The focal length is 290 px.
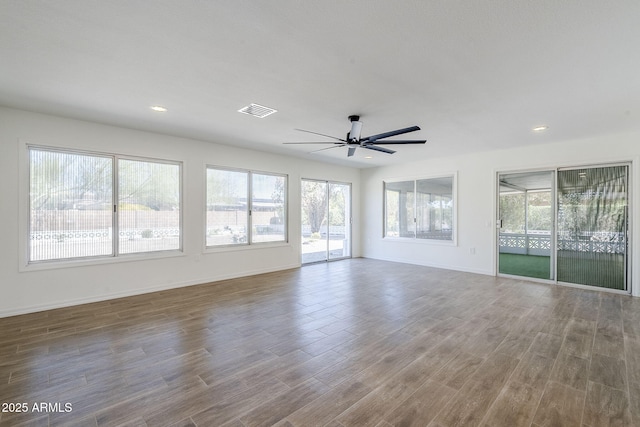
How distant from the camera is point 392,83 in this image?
3002 millimetres

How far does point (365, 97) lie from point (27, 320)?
16.2 feet

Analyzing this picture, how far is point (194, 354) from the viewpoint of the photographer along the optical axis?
2758 mm

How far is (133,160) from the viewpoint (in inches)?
189

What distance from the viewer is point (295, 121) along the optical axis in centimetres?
425

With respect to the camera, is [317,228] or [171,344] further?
[317,228]

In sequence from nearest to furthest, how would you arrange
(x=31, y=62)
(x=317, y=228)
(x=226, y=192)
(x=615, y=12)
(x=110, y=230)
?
1. (x=615, y=12)
2. (x=31, y=62)
3. (x=110, y=230)
4. (x=226, y=192)
5. (x=317, y=228)

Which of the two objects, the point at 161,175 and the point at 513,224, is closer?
the point at 161,175

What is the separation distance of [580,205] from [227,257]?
6646mm

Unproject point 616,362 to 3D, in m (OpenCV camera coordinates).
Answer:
(2.65, 1.33, 2.62)

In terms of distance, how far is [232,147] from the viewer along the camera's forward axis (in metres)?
5.95

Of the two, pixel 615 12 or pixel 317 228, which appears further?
pixel 317 228

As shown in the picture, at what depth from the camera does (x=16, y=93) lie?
331cm

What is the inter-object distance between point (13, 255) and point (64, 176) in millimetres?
1199

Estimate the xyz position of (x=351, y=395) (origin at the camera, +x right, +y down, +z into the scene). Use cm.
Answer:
(23, 133, 214)

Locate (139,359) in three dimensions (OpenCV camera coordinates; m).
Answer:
(-1.64, 1.33, 2.66)

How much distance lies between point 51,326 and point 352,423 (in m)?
3.72

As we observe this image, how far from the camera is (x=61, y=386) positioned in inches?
88.6

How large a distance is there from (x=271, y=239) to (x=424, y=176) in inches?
160

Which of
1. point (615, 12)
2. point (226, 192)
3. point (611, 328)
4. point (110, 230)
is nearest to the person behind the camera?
point (615, 12)

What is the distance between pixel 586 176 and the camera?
5.20 m

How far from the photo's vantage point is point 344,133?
15.8ft

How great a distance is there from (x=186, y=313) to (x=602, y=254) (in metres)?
6.76
